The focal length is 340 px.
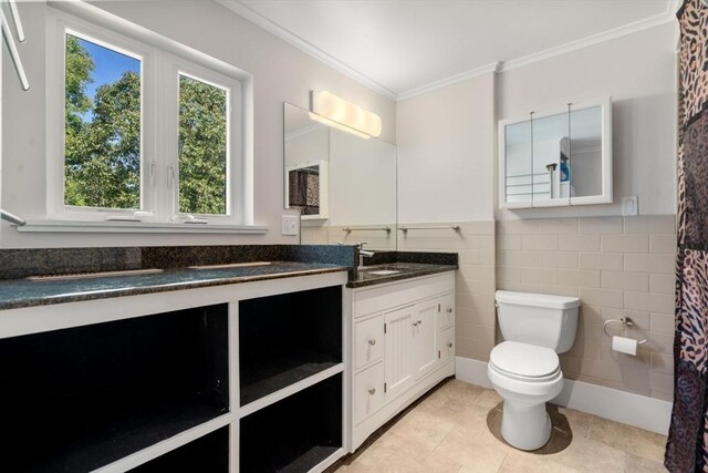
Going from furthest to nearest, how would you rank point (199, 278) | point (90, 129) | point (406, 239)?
point (406, 239)
point (90, 129)
point (199, 278)

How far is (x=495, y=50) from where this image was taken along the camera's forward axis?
2.20 m

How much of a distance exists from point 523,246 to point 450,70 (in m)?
1.36

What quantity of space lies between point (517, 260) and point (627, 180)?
0.77 meters

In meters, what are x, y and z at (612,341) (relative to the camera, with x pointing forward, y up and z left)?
(1.98, -0.62, -1.51)

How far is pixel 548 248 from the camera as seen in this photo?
221 cm

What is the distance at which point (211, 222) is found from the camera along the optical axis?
5.82ft

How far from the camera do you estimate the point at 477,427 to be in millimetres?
1888

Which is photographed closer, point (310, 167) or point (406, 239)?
point (310, 167)

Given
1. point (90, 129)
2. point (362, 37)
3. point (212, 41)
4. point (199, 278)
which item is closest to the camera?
point (199, 278)

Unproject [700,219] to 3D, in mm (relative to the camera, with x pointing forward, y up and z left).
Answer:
(1303, 64, -1341)

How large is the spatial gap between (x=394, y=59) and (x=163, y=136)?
155 cm

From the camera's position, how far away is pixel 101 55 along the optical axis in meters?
1.45

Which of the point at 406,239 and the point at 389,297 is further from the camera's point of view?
the point at 406,239

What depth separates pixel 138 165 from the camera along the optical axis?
154 cm

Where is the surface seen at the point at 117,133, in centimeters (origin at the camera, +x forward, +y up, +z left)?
(148, 45, 104)

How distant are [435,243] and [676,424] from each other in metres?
1.59

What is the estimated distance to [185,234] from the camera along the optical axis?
1587 mm

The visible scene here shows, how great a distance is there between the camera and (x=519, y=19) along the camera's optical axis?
1882mm

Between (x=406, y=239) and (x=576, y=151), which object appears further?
(x=406, y=239)

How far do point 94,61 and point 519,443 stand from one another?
2.65 m

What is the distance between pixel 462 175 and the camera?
252 cm

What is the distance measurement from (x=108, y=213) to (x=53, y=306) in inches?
30.3
